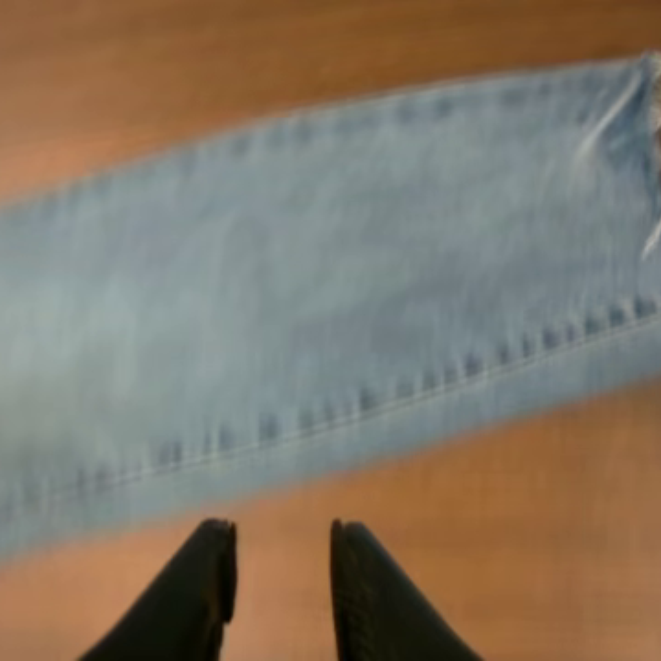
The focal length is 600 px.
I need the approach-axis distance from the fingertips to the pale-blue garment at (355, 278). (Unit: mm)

174 mm

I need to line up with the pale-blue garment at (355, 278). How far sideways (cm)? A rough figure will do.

3 cm to the right

